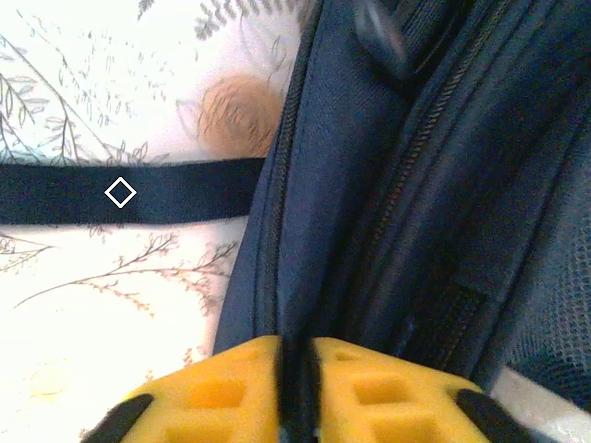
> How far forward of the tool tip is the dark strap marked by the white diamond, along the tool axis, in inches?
2.4
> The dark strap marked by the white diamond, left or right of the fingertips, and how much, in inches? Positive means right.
-2.8
